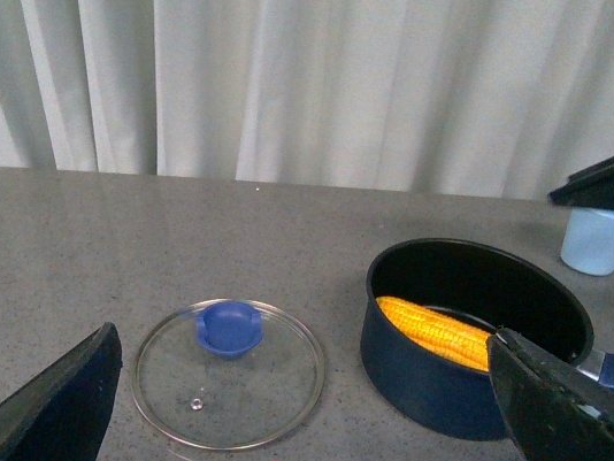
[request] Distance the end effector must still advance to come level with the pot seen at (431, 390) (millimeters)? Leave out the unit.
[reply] 158
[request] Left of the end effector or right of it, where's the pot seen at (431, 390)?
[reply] right
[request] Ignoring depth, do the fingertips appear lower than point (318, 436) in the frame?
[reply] no
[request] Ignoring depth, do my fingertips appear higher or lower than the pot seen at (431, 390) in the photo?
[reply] higher
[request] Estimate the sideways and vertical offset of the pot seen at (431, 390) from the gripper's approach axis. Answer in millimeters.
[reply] right by 118, then down by 187
